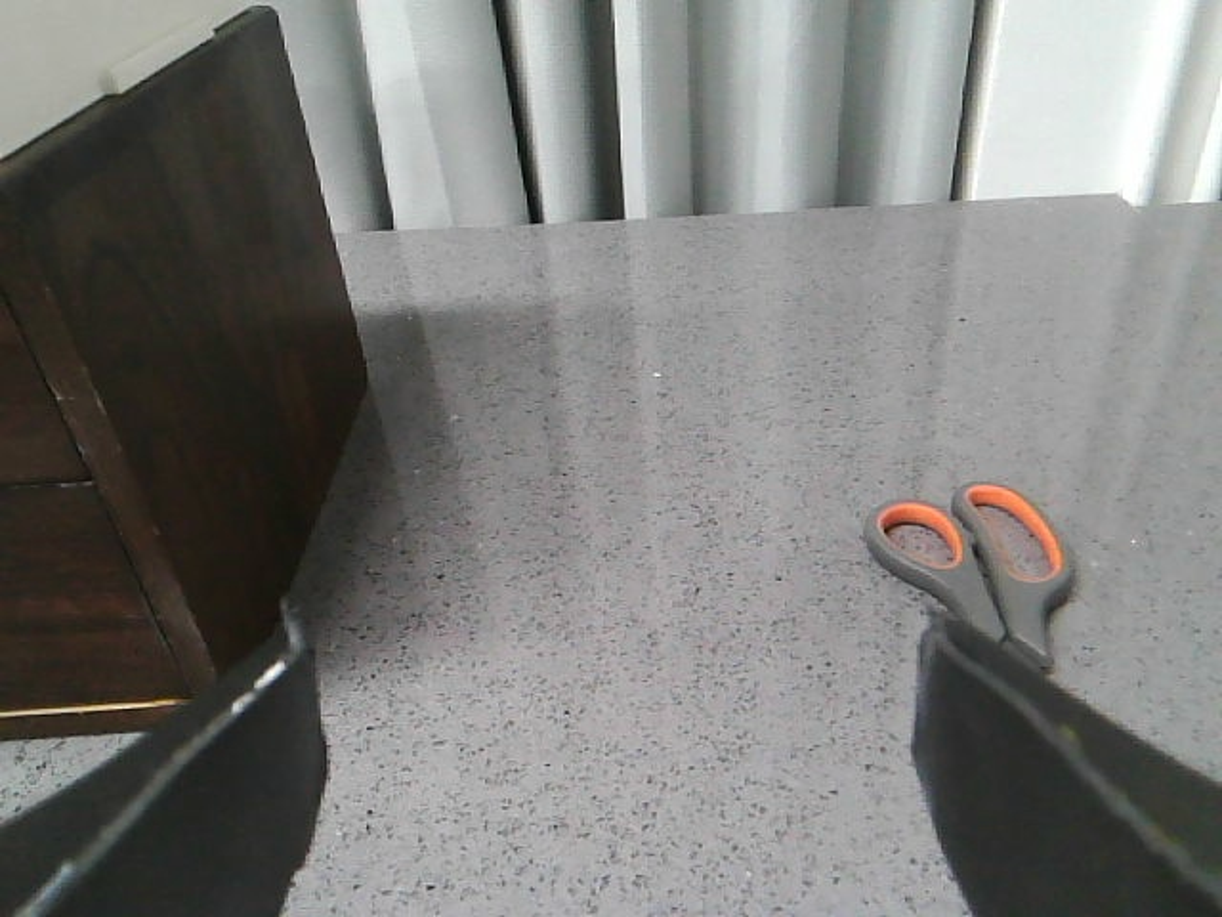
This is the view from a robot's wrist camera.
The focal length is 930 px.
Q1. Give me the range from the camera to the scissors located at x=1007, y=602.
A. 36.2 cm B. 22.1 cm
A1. A. 36.2 cm

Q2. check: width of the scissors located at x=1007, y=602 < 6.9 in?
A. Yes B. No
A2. A. Yes

